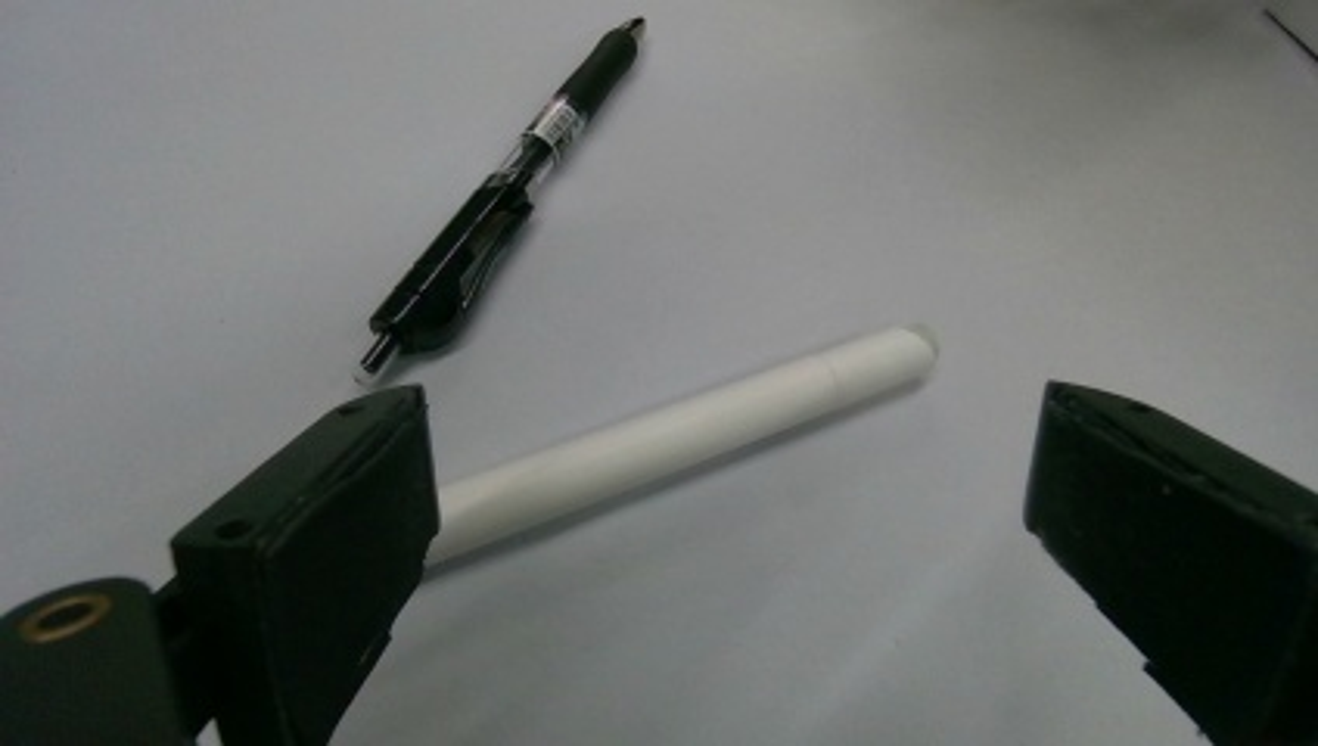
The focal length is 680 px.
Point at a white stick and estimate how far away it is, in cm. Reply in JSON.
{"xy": [641, 449], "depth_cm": 13.1}
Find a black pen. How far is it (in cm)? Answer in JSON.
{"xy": [418, 318], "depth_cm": 14.1}
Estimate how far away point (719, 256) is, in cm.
17.3
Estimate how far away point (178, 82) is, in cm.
18.5
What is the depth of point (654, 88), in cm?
20.7
